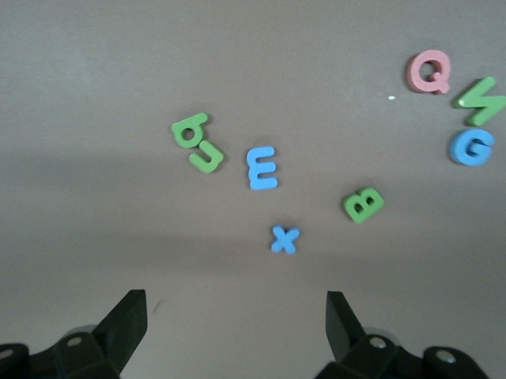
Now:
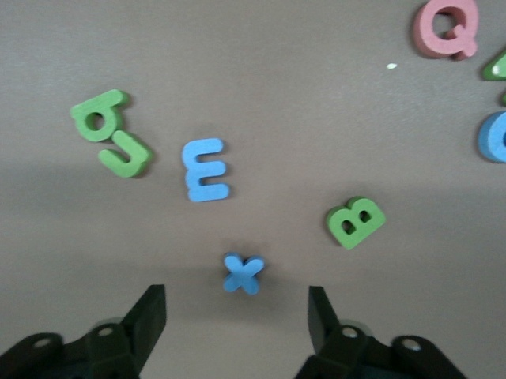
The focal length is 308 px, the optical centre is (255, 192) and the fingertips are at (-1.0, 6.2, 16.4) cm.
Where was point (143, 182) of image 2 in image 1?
[218, 176]
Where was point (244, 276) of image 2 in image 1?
[285, 242]
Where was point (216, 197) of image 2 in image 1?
[268, 186]
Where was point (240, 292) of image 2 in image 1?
[283, 252]
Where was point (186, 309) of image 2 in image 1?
[245, 264]
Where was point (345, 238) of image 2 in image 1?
[356, 215]
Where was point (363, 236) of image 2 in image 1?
[368, 215]
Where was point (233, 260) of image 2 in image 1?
[278, 230]
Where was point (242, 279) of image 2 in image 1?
[284, 243]
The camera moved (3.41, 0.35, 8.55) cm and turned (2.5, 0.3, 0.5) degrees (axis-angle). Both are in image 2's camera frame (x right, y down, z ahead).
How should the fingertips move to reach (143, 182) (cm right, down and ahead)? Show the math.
In image 1: (218, 176)
Lens distortion: small
With the camera's turn undone = (218, 176) rotated by (-2.5, -0.3, -0.5) degrees = (216, 190)
Shift in x = 216 - 143 = 73 px
Pixels from centre = 216 - 255 = -39 px
Depth = (focal length * move right - pixels from centre * move ahead) / shift = (308 * 3.41 - (-39) * 8.55) / 73 = (1050.28 - (-333.45)) / 73 = 1383.73 / 73 = 19.0 cm
Right of the camera = (x - centre x) * depth / focal length = (143 - 255) * 19.0 / 308 = -6.9 cm
Down from the camera = (y - centre y) * depth / focal length = (182 - 192) * 19.0 / 308 = -0.6 cm
Offset = (right, down, depth) - fingertips = (-6.9, -0.6, 19.0) - (-1.0, 6.2, 16.4) = (-5.9, -6.8, 2.6) cm
Between the fingers? no
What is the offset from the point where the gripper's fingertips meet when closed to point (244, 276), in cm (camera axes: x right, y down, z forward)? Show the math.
In image 1: (285, 242)
Lens distortion: small
With the camera's turn undone = (285, 242) rotated by (-2.5, -0.3, -0.5) degrees = (284, 256)
Shift in x = 284 - 244 = 40 px
Pixels from centre = 284 - 255 = 29 px
Depth = (focal length * move right - pixels from centre * move ahead) / shift = (308 * 3.41 - 29 * 8.55) / 40 = (1050.28 - 247.95) / 40 = 802.33 / 40 = 20.1 cm
Right of the camera = (x - centre x) * depth / focal length = (244 - 255) * 20.1 / 308 = -0.7 cm
Down from the camera = (y - centre y) * depth / focal length = (276 - 192) * 20.1 / 308 = 5.5 cm
Offset = (right, down, depth) - fingertips = (-0.7, 5.5, 20.1) - (-1.0, 6.2, 16.4) = (0.3, -0.7, 3.7) cm
Between the fingers? no
